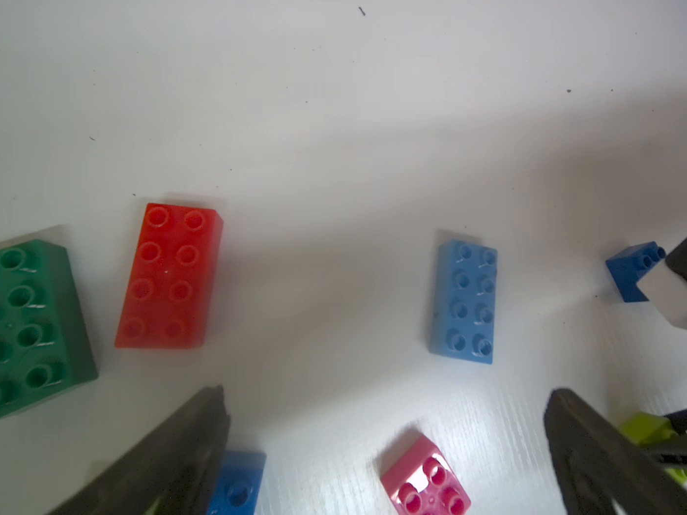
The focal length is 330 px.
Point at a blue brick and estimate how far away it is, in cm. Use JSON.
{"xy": [465, 292], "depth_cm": 19.3}
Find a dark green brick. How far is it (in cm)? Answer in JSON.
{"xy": [19, 319], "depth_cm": 14.0}
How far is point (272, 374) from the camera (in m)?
0.174
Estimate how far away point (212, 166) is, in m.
0.193
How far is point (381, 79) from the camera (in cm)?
23.8
